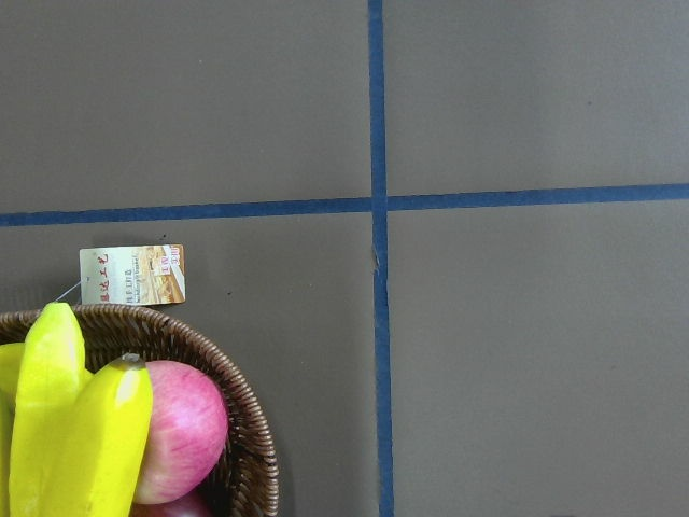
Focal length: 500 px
Which has more distance from the camera: the pink apple located at (184, 430) or the spot at (507, 343)?
spot at (507, 343)
How far does the spot at (391, 120) lie from the point of view of this shot? [centimeters] Number only.
34.6
Say the depth of the spot at (89, 17). [centimeters] Number only.
37.6
